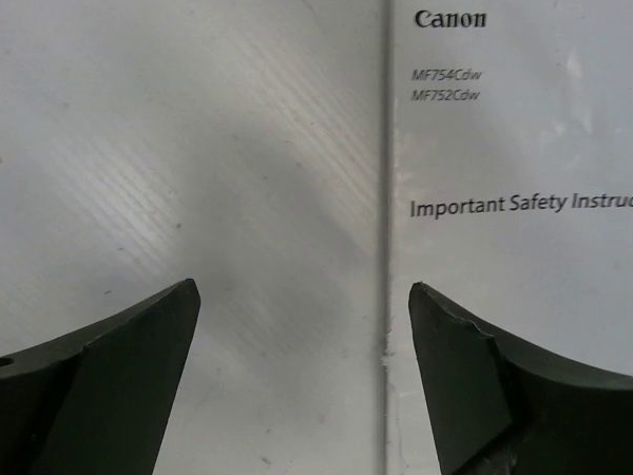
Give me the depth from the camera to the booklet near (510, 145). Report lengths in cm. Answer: 19
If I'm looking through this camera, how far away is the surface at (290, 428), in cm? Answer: 21
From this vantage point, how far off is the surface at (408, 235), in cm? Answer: 19
